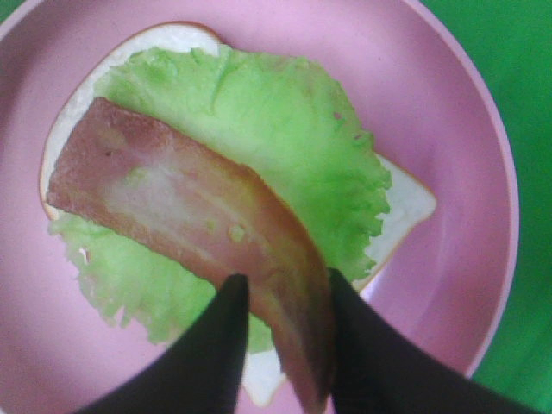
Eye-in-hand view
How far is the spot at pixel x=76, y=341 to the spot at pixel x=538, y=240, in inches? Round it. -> Approximately 8 in.
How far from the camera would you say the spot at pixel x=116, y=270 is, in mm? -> Approximately 162 mm.
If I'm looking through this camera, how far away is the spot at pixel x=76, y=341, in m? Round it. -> Approximately 0.18 m.
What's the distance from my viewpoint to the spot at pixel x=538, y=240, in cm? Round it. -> Approximately 20 cm.
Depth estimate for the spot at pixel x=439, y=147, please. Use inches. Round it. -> Approximately 7 in.
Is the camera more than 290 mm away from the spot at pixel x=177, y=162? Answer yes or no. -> No.
